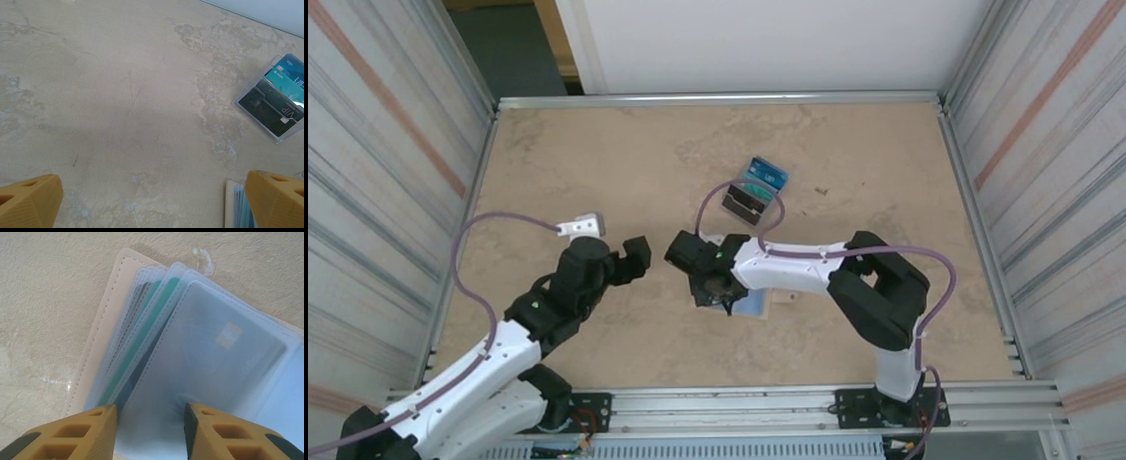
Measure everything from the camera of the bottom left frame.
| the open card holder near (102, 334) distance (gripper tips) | 48 millimetres. |
